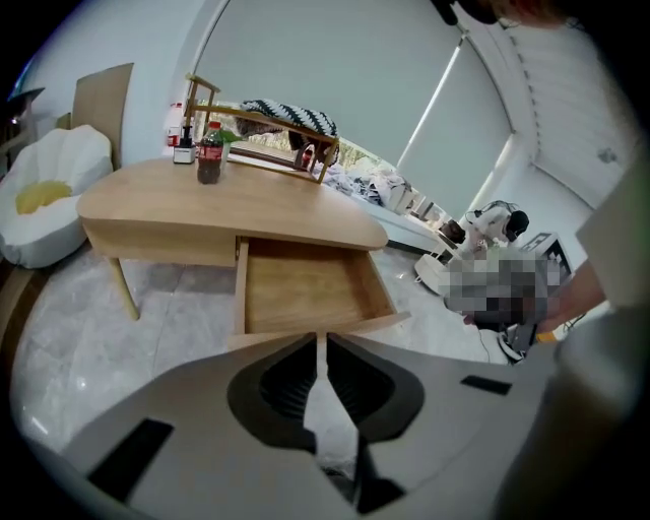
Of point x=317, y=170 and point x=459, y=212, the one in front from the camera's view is point x=317, y=170.
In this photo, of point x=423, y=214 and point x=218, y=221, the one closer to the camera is point x=218, y=221.
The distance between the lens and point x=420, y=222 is 1.72 m.
